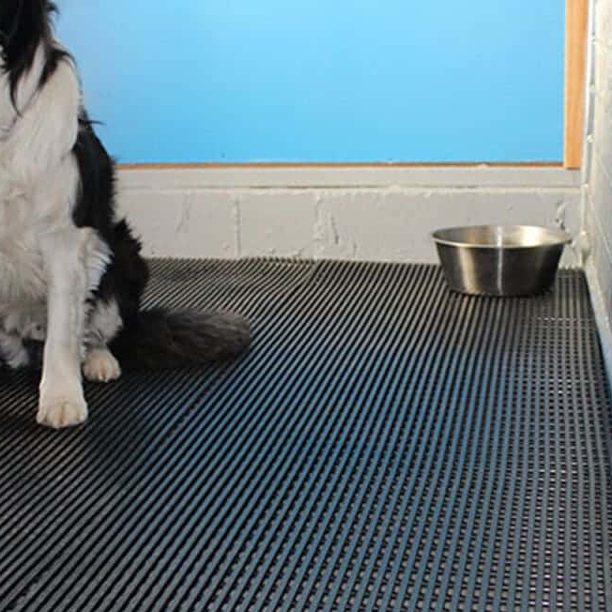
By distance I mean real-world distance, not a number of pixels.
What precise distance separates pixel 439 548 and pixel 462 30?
2.43m

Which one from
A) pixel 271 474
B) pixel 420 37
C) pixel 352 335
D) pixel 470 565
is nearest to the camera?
pixel 470 565

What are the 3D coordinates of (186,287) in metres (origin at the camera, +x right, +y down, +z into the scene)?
(-0.38, -0.06, 3.94)

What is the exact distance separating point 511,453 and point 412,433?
0.23 metres

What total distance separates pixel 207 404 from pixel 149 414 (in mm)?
137

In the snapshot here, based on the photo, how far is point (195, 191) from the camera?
14.2 ft

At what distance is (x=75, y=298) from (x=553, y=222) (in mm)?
1866

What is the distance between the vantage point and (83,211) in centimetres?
285

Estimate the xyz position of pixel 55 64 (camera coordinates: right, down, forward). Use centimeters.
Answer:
(-57, -55, 283)

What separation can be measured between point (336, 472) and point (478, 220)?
196cm

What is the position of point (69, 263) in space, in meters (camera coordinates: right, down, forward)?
(-0.54, -0.10, 2.85)

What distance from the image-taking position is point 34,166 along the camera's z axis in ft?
9.05

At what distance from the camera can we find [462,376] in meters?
2.95

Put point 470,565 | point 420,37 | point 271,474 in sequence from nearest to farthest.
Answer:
point 470,565
point 271,474
point 420,37

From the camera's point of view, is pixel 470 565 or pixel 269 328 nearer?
pixel 470 565

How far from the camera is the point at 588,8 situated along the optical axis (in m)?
3.98

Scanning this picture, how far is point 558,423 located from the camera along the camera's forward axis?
262 centimetres

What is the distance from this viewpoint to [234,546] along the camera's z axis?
207cm

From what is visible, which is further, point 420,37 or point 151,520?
point 420,37

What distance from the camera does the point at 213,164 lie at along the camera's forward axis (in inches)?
171

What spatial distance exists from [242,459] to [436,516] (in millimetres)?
469

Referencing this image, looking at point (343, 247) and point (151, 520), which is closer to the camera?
point (151, 520)

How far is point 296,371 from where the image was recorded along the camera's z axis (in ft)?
9.96
